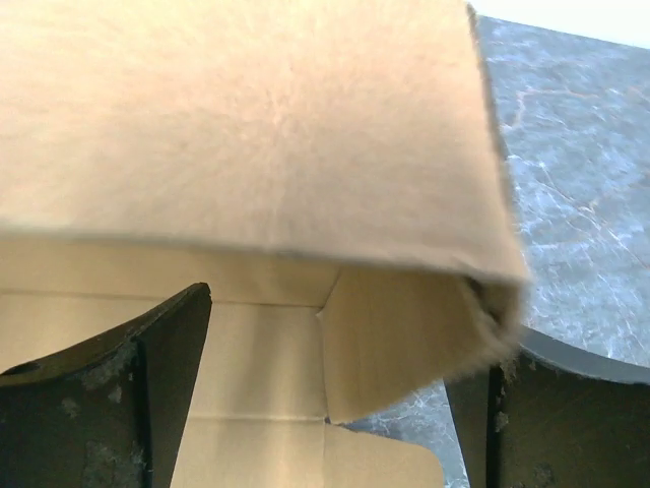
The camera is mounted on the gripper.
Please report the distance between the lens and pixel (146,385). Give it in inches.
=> 3.8 inches
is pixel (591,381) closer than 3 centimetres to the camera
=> No
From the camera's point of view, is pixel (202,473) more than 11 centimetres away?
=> Yes
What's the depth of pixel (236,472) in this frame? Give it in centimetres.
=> 20.4 centimetres
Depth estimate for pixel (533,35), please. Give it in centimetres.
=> 40.8 centimetres
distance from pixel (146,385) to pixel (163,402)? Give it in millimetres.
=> 13 millimetres
